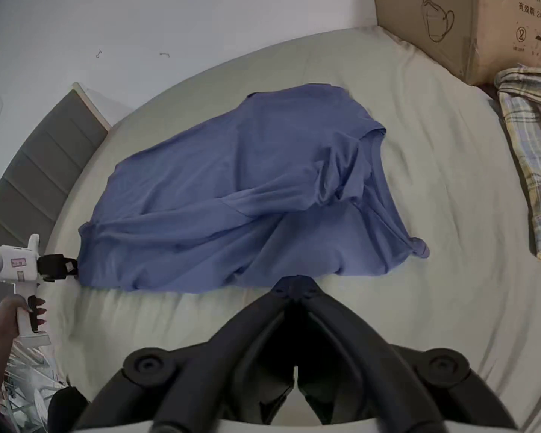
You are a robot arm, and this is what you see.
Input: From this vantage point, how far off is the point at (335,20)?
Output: roughly 22.1 inches
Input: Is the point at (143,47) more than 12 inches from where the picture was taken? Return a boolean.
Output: true
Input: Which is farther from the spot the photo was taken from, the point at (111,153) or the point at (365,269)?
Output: the point at (111,153)
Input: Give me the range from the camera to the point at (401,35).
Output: roughly 16.4 inches
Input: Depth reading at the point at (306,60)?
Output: roughly 18.4 inches
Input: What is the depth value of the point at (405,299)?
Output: roughly 6.3 inches
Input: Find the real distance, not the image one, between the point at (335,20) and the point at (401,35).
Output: roughly 11.6 inches
